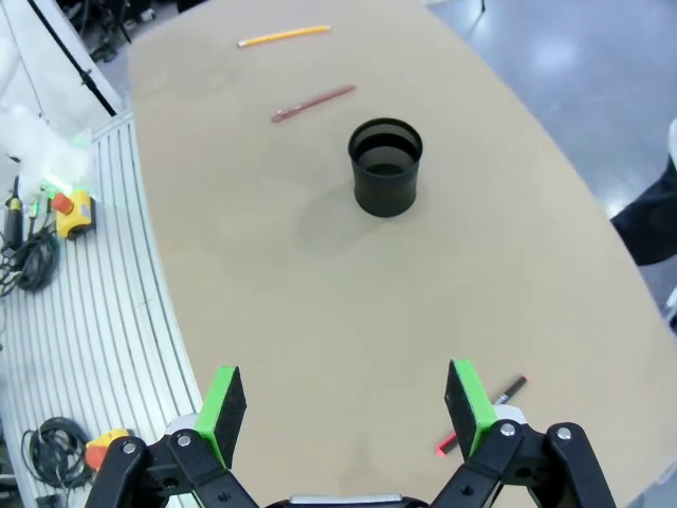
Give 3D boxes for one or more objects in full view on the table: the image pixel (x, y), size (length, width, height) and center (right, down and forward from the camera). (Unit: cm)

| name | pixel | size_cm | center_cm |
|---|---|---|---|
| black pen cup | [384, 152] | [9.0, 8.3, 9.5] | [5.9, -10.1, 46.0] |

